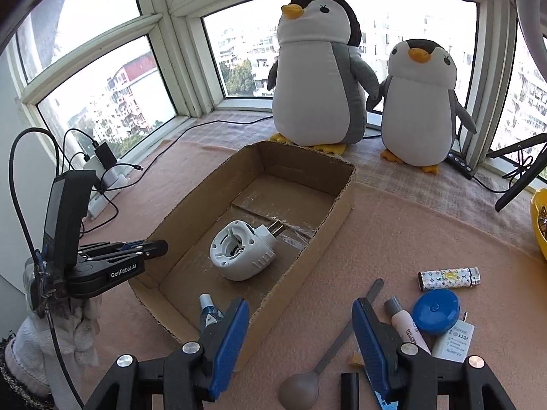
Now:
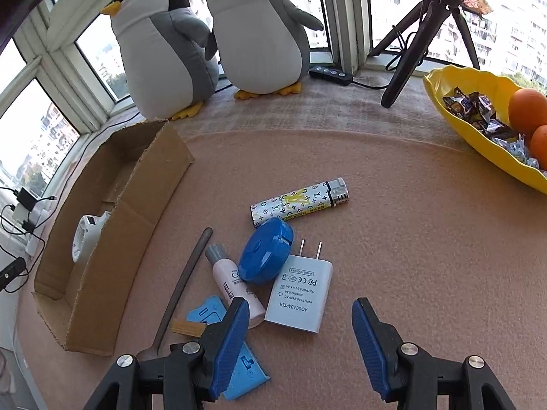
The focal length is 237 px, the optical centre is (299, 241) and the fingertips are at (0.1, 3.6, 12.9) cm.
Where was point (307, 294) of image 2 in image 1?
[462, 345]
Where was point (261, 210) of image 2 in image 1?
[429, 278]
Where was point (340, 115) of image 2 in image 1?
[469, 210]
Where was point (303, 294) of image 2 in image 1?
[460, 345]
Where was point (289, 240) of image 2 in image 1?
[459, 309]
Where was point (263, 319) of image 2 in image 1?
[434, 357]
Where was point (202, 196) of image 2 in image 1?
[369, 248]
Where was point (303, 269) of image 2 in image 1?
[461, 328]
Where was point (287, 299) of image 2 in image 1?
[451, 347]
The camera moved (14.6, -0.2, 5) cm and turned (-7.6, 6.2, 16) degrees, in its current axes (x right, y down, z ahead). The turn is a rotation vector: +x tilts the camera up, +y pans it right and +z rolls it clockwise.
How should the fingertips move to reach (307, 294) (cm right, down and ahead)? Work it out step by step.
Same point in image 1: (462, 345)
Lens distortion: too large to triangulate
Depth: about 14.3 cm
Right of the camera = (x - centre x) * depth / focal length = (307 - 299) * 14.3 / 237 = 0.5 cm
Down from the camera = (y - centre y) * depth / focal length = (294 - 241) * 14.3 / 237 = 3.2 cm
From the fingertips = (right, down, depth) - fingertips = (0.5, 3.2, 14.3) - (0.1, 3.6, 12.9) = (0.4, -0.4, 1.4) cm
If I closed now, would that point be between the fingertips? maybe
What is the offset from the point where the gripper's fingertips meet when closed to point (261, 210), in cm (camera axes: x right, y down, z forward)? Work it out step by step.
Same point in image 1: (429, 278)
Lens distortion: too large to triangulate
Depth: about 19.0 cm
Right of the camera = (x - centre x) * depth / focal length = (261 - 299) * 19.0 / 237 = -3.0 cm
Down from the camera = (y - centre y) * depth / focal length = (210 - 241) * 19.0 / 237 = -2.5 cm
From the fingertips = (right, down, depth) - fingertips = (-3.0, -2.5, 19.0) - (0.1, 3.6, 12.9) = (-3.1, -6.1, 6.1) cm
If I closed now, would that point be between the fingertips? no
